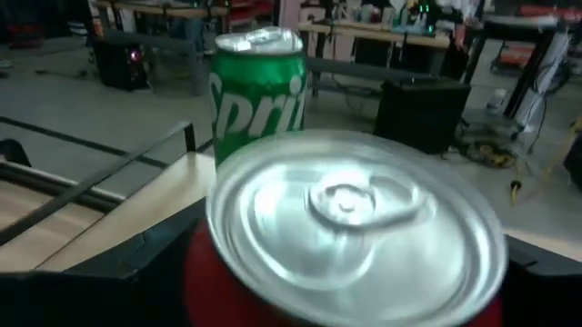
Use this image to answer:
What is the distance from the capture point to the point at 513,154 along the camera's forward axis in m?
2.43

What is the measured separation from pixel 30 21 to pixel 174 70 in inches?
88.97

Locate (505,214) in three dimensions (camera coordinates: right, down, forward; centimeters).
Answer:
(132.4, 32.9, 180.2)

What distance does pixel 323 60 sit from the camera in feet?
8.72

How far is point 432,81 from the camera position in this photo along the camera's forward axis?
221.1cm

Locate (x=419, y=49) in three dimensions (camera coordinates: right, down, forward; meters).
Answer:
(1.071, -0.920, 2.426)

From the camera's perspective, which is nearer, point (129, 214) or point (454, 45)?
point (129, 214)

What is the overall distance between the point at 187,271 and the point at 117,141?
8.560 ft

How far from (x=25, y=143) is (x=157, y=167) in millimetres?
1111

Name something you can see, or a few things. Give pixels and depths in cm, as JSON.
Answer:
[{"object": "green can", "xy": [257, 86], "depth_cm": 17.4}]

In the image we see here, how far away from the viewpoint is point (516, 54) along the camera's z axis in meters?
4.02

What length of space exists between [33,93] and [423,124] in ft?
12.51

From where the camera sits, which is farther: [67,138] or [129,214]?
[67,138]

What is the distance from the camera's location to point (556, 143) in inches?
105.11

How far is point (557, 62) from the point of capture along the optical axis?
240.0 centimetres

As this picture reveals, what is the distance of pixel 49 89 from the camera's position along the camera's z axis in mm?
3182

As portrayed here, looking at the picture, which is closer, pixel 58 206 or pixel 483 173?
pixel 58 206

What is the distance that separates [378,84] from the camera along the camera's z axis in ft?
9.07
